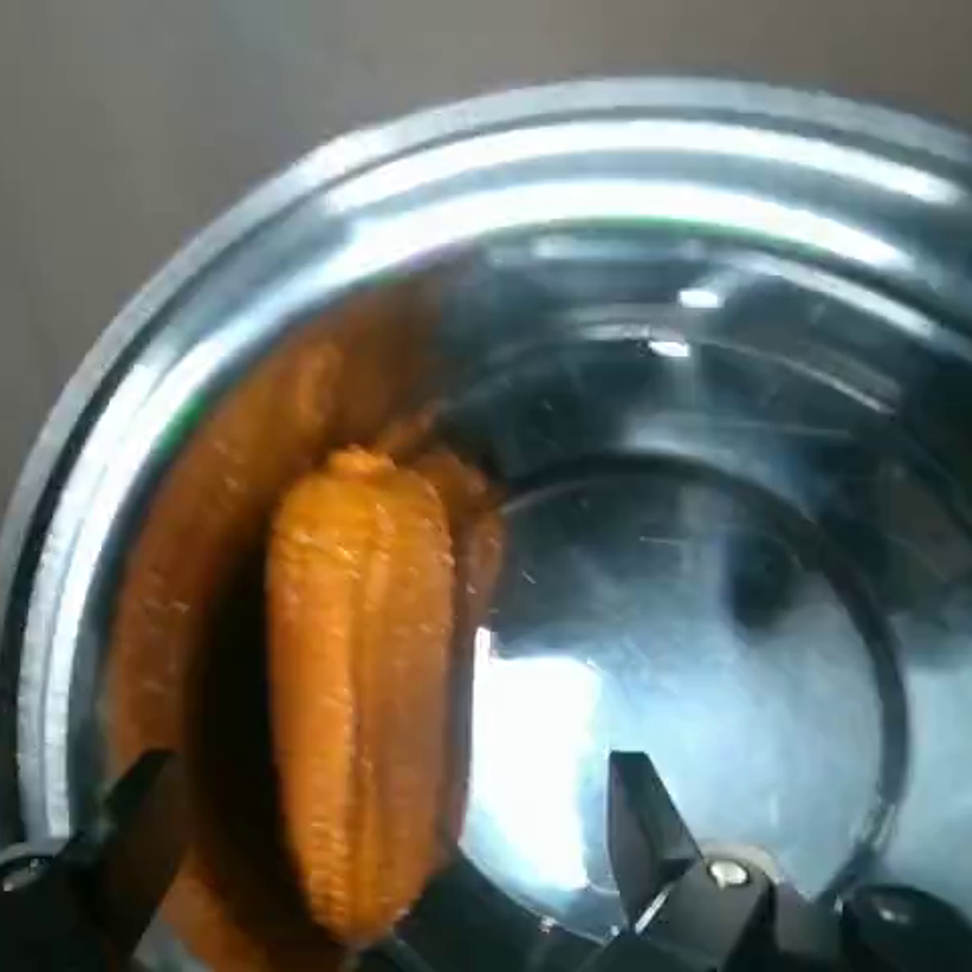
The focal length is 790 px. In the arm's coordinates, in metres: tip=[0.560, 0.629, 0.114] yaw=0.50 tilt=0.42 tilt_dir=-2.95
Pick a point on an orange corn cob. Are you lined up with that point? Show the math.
Orange corn cob: at (359, 669)
Spot straight below the gripper: (523, 677)
Gap right in the picture ≈ -0.025 m
Gap up in the picture ≈ 0.011 m
Picture right, in the arm's axes = (cos(yaw), sin(yaw)) = (cos(0.50), sin(0.50)) = (0.878, 0.479)
Picture up, in the arm's axes = (-sin(yaw), cos(yaw)) = (-0.479, 0.878)
Move = gap right · picture right + gap up · picture up = -0.025 · (0.878, 0.479) + 0.011 · (-0.479, 0.878) = (-0.027, -0.002) m
Target = tip + move = (0.560, 0.629) + (-0.027, -0.002) = (0.533, 0.627) m
Length of the move = √((-0.027)² + (-0.002)²) = 0.027 m
Lined up (within 0.02 m)? 0.027 ≥ 0.02, so no
